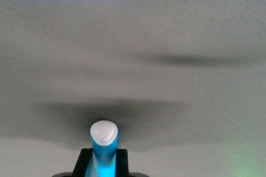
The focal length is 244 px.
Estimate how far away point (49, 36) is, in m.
0.09
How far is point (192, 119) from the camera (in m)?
0.14
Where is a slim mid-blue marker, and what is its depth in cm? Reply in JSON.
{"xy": [102, 159], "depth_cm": 14.5}
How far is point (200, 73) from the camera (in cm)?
10.3
